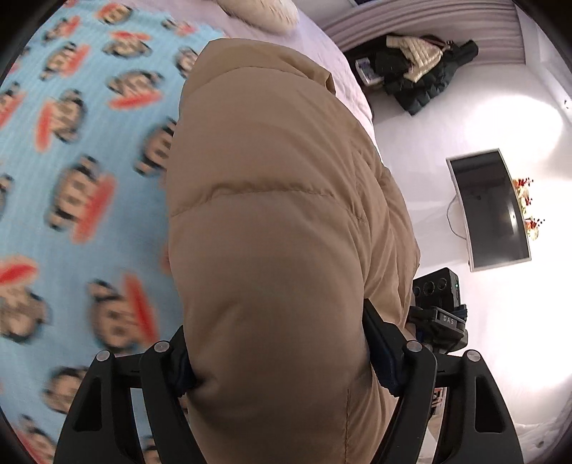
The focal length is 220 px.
distance from camera to the point at (131, 87): 6.2 inches
puffy jacket pixel: (271, 250)
